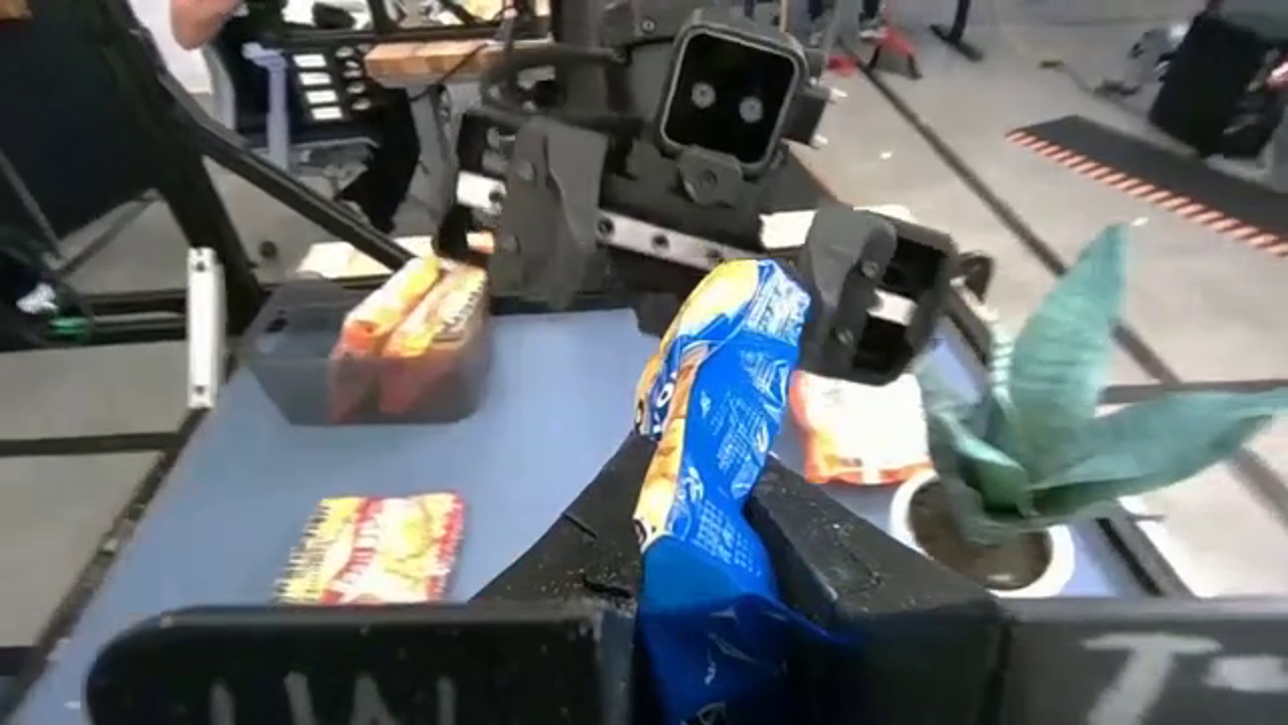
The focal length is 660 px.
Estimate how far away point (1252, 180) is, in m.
2.531
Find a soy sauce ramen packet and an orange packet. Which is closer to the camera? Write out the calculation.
Soy sauce ramen packet: pixel (717, 625), depth ~ 6.5 cm
Orange packet: pixel (431, 339), depth ~ 52.7 cm
Depths: 6.5 < 52.7
Closer: soy sauce ramen packet
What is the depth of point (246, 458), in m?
0.555
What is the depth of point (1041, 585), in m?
0.362
